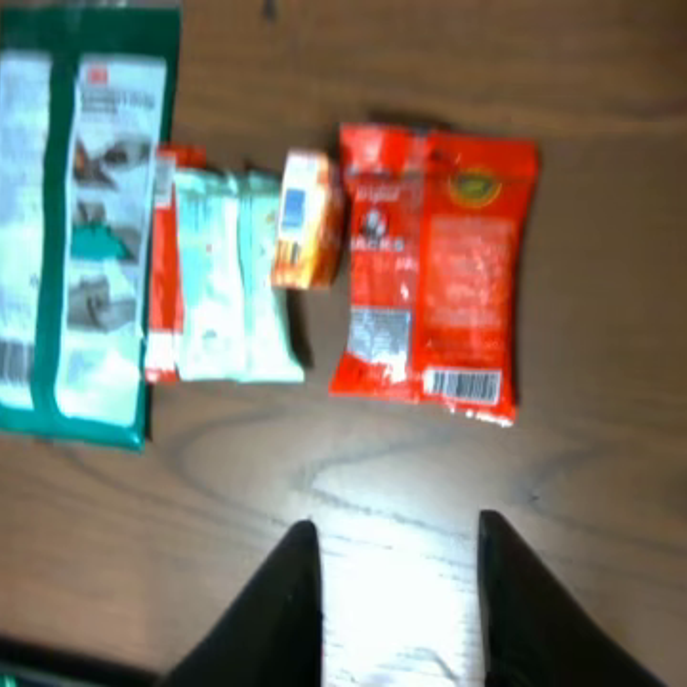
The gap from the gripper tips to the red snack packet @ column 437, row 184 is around 284 millimetres.
